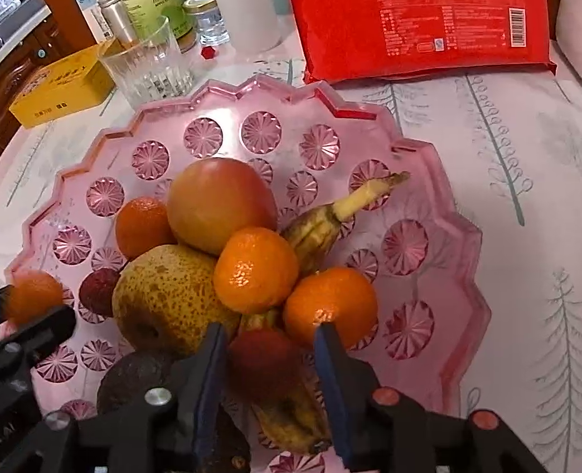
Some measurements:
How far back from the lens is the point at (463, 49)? ~25.1 cm
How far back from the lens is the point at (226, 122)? ~22.9 cm
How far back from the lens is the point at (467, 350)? ~11.6 cm
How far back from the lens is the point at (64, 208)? ~20.6 cm
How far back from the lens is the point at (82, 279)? ~20.4 cm
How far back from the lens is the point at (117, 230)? ~20.3 cm
